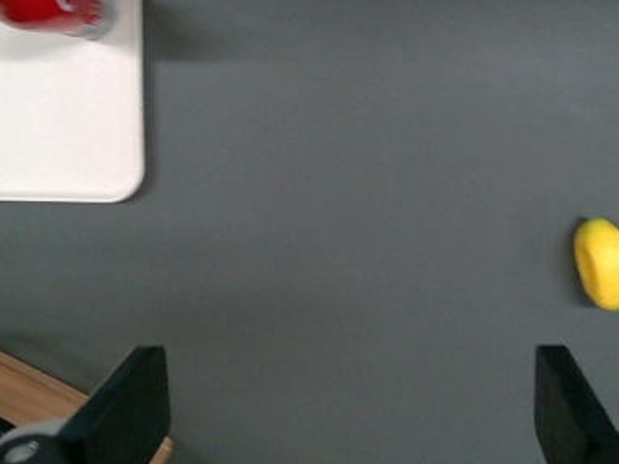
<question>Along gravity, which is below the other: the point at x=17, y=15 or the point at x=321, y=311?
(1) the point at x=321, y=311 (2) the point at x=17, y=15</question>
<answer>(1)</answer>
